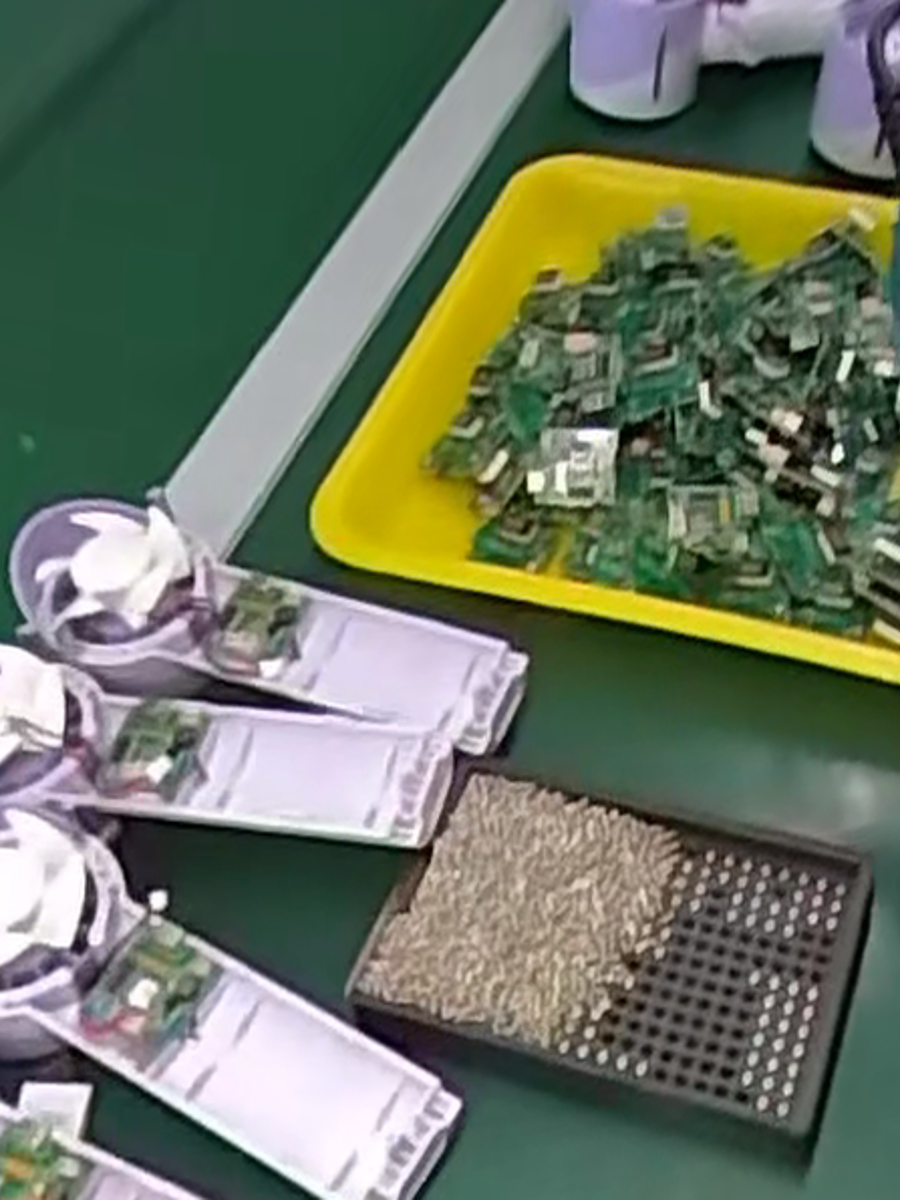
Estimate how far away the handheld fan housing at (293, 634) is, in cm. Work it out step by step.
Endpoints: (12, 542), (506, 735)
True size ≈ 18.3 cm
Size in the image = √((506 - 12)² + (735 - 542)²) = 530 px
Focal length ≈ 1500 px
Depth = focal length × true size / size in the image = 1500 × 18.3 / 530 = 51.8 cm
